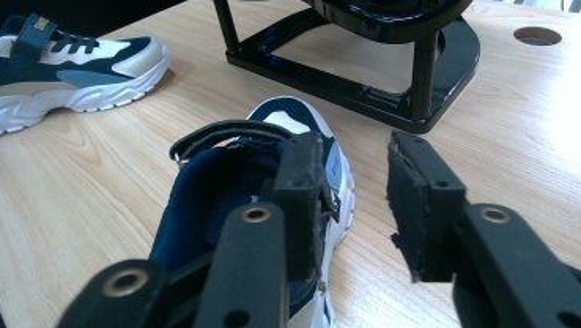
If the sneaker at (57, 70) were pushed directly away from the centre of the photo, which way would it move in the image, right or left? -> left
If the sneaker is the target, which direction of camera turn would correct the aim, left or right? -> left
